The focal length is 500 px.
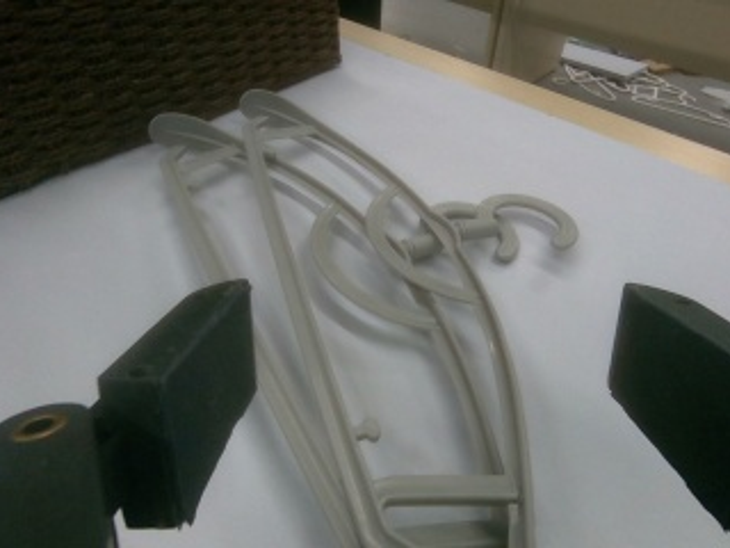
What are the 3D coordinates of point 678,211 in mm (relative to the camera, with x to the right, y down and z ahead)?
(222, -44, 340)

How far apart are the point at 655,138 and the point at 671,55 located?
1.170 m

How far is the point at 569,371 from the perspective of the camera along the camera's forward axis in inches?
9.71

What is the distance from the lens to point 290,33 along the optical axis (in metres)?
0.448

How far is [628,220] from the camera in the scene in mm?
332

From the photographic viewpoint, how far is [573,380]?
0.243 meters

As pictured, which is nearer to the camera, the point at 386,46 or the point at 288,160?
the point at 288,160

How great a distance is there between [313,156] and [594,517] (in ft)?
0.983

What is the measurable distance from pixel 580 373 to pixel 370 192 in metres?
0.185

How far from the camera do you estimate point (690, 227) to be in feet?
1.075

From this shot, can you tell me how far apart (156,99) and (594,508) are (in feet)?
1.281

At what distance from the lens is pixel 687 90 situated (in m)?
1.895

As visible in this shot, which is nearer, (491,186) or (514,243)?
(514,243)

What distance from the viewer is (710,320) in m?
0.079

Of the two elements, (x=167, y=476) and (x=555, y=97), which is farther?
(x=555, y=97)

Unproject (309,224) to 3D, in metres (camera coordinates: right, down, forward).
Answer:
(-0.036, -0.032, 0.328)

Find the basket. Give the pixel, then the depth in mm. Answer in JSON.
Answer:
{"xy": [110, 92], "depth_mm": 361}

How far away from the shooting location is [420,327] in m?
0.252
